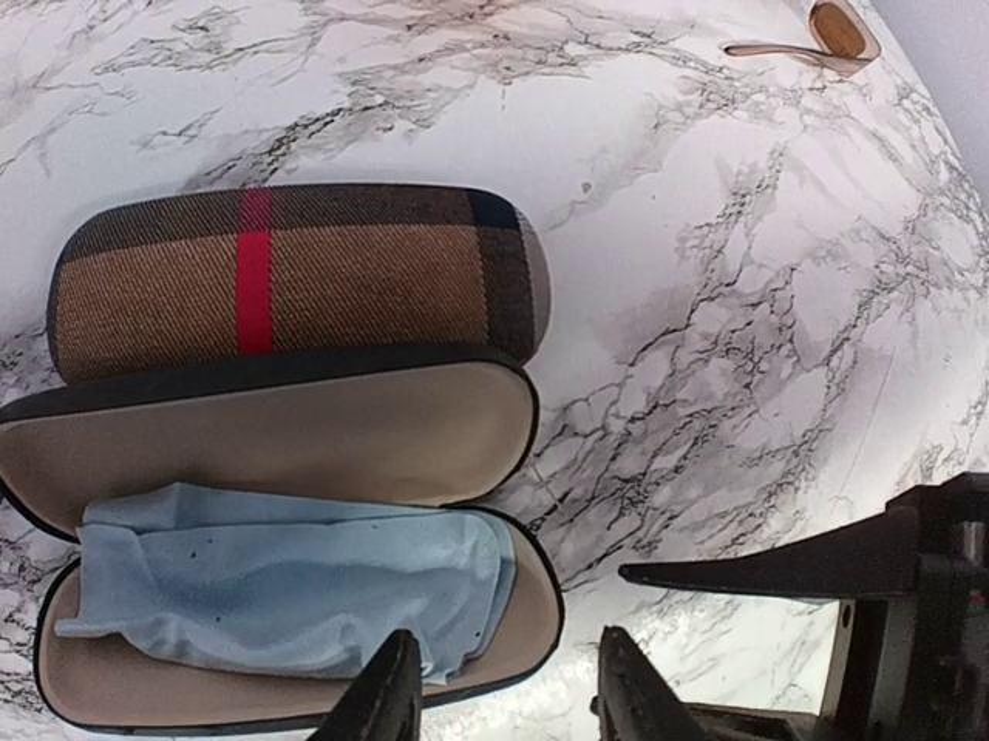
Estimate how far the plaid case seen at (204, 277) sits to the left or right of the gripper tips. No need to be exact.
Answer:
Left: 80 millimeters
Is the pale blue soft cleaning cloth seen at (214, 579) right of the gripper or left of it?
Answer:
Left
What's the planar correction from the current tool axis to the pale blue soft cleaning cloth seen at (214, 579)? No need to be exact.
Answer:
Left: 86 millimeters, down: 20 millimeters
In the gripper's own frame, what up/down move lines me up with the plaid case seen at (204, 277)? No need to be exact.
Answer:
Up: 62 millimeters
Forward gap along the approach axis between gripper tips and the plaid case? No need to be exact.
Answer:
59 millimeters
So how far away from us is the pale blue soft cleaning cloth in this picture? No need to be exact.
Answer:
130 millimeters
